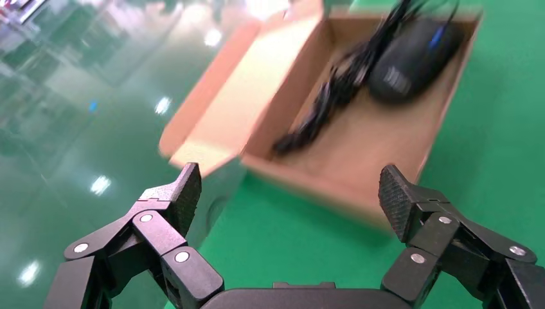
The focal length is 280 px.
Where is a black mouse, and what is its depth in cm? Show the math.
Location: (419, 53)
Edge pixels: (390, 42), (435, 77)
Apparent size = √((435 - 390)² + (77 - 42)²) = 57 px
True size ≈ 6.4 cm
Distance = focal length · true size / apparent size = 280 · 6.4 / 57 = 31.4 cm
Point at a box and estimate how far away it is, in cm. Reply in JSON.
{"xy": [252, 96], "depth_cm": 42.6}
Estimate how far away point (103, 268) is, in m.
0.092
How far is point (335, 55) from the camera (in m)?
0.410
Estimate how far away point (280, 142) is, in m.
0.363
